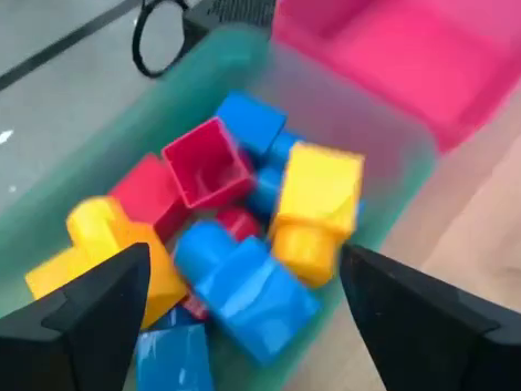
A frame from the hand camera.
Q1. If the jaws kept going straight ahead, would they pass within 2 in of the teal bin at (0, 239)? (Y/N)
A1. N.

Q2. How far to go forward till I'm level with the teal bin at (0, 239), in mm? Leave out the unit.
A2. 44

